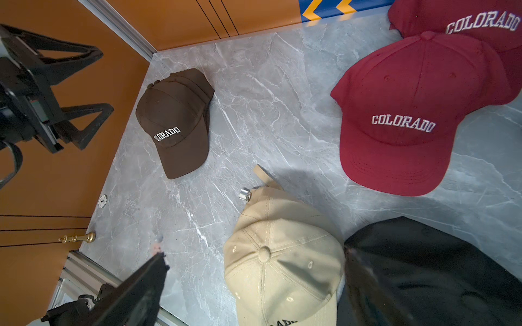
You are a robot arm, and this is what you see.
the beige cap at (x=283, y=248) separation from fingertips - 149 mm
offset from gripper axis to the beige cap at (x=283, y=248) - 34 mm right / 108 mm down
